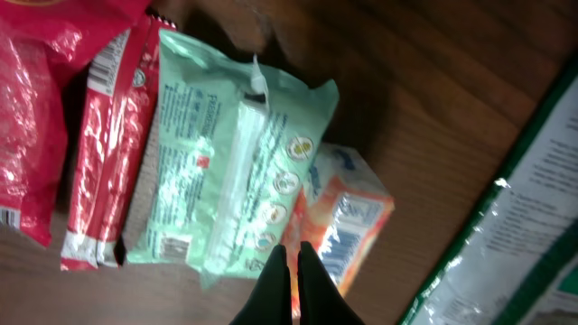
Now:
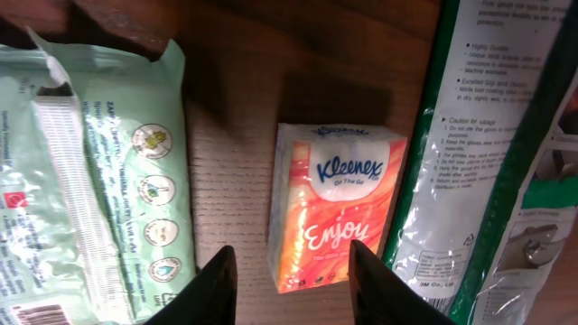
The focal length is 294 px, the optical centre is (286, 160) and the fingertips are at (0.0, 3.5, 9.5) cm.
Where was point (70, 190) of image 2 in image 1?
[235, 166]
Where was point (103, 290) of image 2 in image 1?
[218, 242]
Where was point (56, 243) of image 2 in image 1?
[208, 198]
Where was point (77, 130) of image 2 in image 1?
[258, 128]
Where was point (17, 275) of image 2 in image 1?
[176, 212]
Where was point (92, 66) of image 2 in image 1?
[277, 85]
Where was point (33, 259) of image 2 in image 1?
[191, 204]
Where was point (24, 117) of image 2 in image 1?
[231, 110]
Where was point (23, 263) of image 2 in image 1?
[185, 205]
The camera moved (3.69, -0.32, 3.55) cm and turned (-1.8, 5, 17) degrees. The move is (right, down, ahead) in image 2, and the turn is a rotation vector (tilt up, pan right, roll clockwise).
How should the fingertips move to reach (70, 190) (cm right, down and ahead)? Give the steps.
Same point in image 1: (235, 166)
Lens distortion: small
Corrected for the turn = (235, 166) rotated by (1.8, -5, -17) degrees = (211, 176)
Parallax in x = 211 - 70 = 141 px
Pixels from centre = 211 - 286 = -75 px
Depth = (focal length · move right - pixels from centre · move ahead) / parallax = (294 · 3.69 - (-75) · 3.55) / 141 = (1084.86 - (-266.25)) / 141 = 1351.11 / 141 = 9.6 cm
Right of the camera = (x - centre x) · depth / focal length = (70 - 286) · 9.6 / 294 = -7.1 cm
Down from the camera = (y - centre y) · depth / focal length = (190 - 160) · 9.6 / 294 = 1.0 cm
From the fingertips = (right, down, depth) - fingertips = (-7.1, 1.0, 9.6) - (0.0, 3.5, 9.5) = (-7.1, -2.5, 0.1) cm
Between the fingers? no
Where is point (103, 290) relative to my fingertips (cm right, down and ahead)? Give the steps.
Same point in image 1: (218, 242)
Lens distortion: small
Corrected for the turn = (218, 242) rotated by (1.8, -5, -17) degrees = (218, 254)
Parallax in x = 218 - 103 = 115 px
Pixels from centre = 218 - 286 = -68 px
Depth = (focal length · move right - pixels from centre · move ahead) / parallax = (294 · 3.69 - (-68) · 3.55) / 115 = (1084.86 - (-241.4)) / 115 = 1326.26 / 115 = 11.5 cm
Right of the camera = (x - centre x) · depth / focal length = (103 - 286) · 11.5 / 294 = -7.2 cm
Down from the camera = (y - centre y) · depth / focal length = (290 - 160) · 11.5 / 294 = 5.1 cm
From the fingertips = (right, down, depth) - fingertips = (-7.2, 5.1, 11.5) - (0.0, 3.5, 9.5) = (-7.2, 1.6, 2.0) cm
Between the fingers? no
